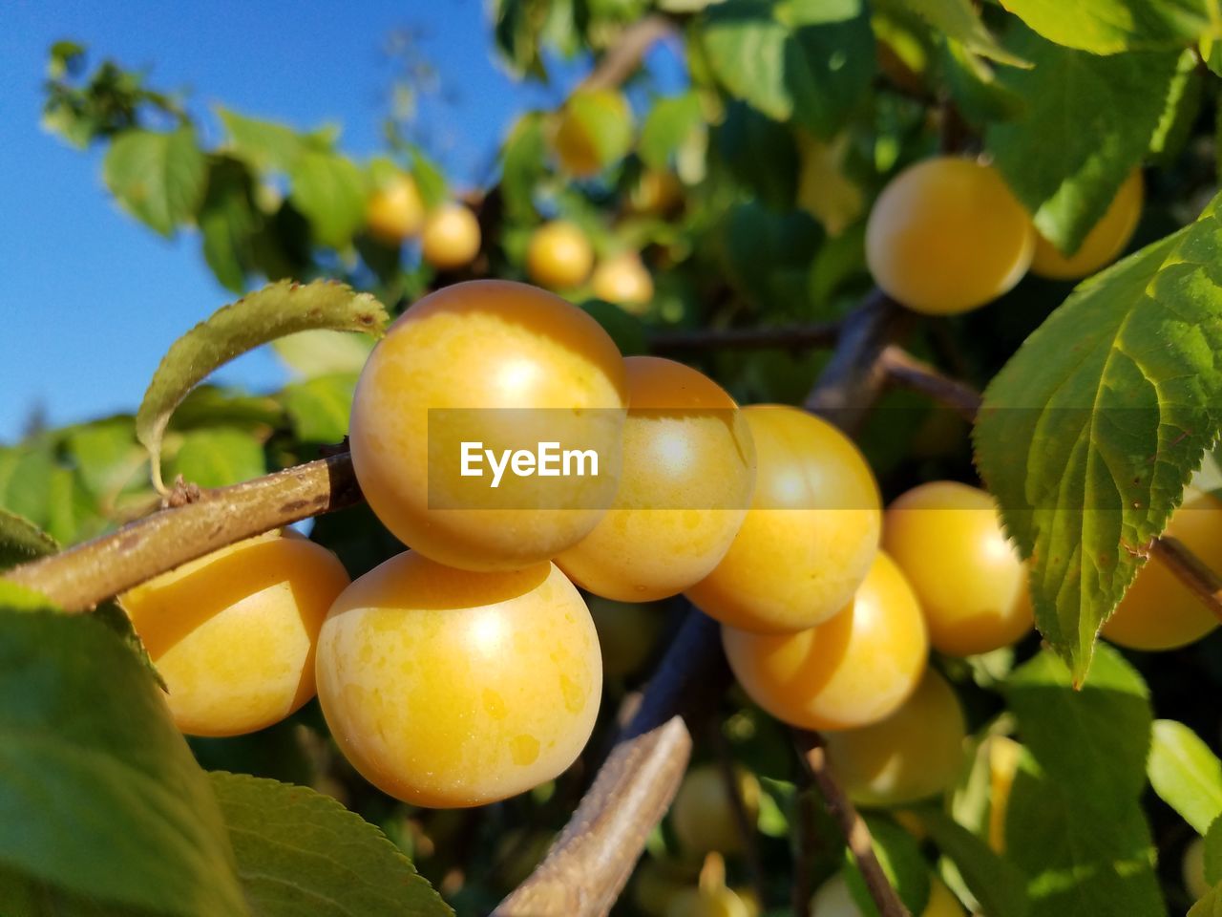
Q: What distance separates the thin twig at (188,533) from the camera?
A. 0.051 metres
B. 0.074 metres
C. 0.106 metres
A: C
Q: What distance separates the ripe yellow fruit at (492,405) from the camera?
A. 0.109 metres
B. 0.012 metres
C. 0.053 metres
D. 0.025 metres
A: A
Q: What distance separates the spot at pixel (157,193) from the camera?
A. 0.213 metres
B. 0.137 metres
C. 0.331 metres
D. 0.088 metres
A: C
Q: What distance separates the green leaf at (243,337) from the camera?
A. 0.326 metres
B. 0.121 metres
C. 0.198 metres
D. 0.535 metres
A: B
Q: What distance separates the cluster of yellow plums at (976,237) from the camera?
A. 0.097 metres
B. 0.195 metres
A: B
